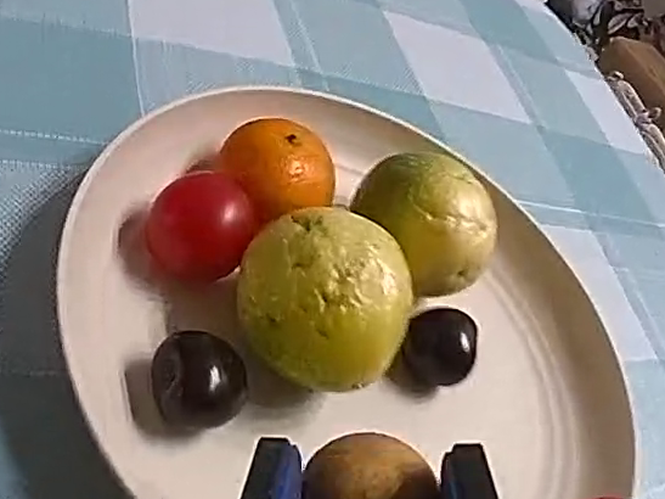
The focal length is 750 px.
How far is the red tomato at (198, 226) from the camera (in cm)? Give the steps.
True span: about 3.2 cm
Endpoints: (171, 275), (228, 176)
Span in the image = sqrt((228 - 171)^2 + (275 - 176)^2) = 114 px
Distance = focal length * true span / span in the image = 750 * 3.2 / 114 = 21.1 cm
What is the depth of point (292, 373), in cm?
19.6
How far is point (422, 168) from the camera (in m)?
0.238
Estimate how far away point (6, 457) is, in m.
0.164
